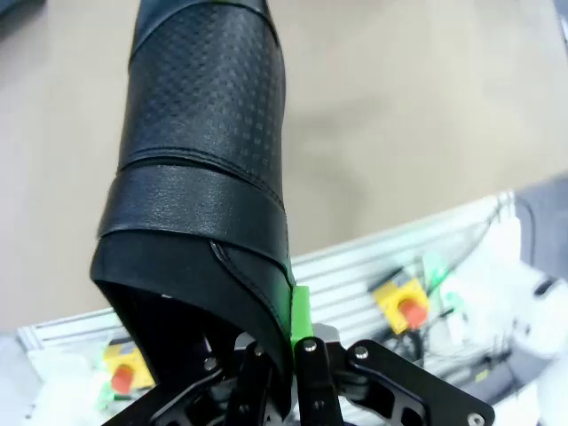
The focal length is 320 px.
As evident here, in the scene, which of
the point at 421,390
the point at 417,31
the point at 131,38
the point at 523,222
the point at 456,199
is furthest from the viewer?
the point at 523,222

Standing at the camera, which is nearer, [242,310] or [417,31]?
[242,310]

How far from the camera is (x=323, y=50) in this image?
1.006 feet

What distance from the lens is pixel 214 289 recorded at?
0.295 ft

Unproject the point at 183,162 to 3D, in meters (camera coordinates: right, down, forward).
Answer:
(-0.032, -0.018, 0.098)

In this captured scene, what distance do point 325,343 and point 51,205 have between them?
358 mm

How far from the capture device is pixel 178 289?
8.5 centimetres

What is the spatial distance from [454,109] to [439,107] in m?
0.02

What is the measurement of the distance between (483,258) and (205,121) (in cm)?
54.5

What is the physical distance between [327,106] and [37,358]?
0.71 m

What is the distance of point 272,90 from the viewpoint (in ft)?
0.41

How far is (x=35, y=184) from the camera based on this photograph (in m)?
0.30

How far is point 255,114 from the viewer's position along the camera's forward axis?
0.374ft

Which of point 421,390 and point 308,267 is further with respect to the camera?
point 308,267

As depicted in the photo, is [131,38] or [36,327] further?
[36,327]

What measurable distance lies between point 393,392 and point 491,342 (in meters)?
0.73

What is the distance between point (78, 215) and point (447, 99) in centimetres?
45.4

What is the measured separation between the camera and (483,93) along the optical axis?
336 millimetres

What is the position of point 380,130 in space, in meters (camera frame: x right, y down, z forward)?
(0.104, -0.096, 0.335)

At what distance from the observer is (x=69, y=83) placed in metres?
0.28

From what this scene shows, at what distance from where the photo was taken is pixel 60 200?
31.1cm

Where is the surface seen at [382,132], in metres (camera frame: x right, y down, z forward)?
(0.106, -0.094, 0.336)

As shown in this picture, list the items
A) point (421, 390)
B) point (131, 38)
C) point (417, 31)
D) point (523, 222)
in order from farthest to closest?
point (523, 222), point (417, 31), point (131, 38), point (421, 390)
